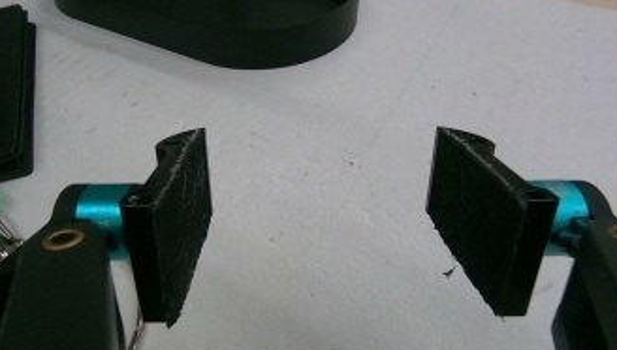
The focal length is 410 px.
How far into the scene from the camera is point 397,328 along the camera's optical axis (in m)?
0.161

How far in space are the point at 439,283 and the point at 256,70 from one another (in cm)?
18.4

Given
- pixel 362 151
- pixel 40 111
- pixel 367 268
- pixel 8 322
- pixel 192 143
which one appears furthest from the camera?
pixel 40 111

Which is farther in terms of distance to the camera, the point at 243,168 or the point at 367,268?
the point at 243,168

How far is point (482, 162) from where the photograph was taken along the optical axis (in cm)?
8.9

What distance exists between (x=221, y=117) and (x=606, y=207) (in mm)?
204

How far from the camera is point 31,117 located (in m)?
0.240

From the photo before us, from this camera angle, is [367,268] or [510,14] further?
[510,14]

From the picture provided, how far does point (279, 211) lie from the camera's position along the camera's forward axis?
7.87 inches

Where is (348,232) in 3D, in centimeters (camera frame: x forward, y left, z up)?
(19.1, -1.9, -2.7)

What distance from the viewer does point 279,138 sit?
23.6 cm

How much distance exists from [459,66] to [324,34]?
0.095m

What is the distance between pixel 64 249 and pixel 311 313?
11.5 cm

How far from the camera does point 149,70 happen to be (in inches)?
11.16

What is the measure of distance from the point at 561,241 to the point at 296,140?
166 millimetres

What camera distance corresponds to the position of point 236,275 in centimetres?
17.6

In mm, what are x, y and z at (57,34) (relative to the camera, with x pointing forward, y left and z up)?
(321, 204, 114)

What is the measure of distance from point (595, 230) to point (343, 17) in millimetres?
251

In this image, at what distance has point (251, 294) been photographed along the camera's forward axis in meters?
0.170

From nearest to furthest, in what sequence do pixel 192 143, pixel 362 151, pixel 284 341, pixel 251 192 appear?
1. pixel 192 143
2. pixel 284 341
3. pixel 251 192
4. pixel 362 151

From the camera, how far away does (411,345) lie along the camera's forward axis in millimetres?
157

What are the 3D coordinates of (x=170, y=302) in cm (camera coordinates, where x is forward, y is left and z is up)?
(8.1, 2.8, -2.6)

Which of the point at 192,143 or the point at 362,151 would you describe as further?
the point at 362,151
